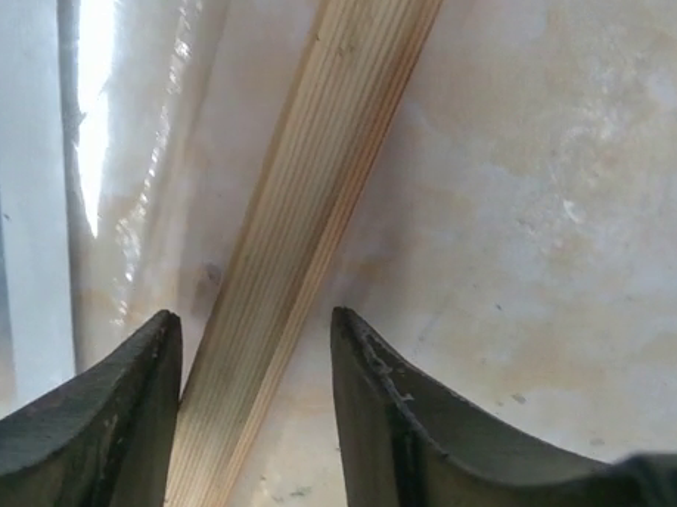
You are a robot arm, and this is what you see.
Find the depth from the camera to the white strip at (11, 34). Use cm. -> ~13.1 centimetres
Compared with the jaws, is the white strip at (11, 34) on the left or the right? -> left
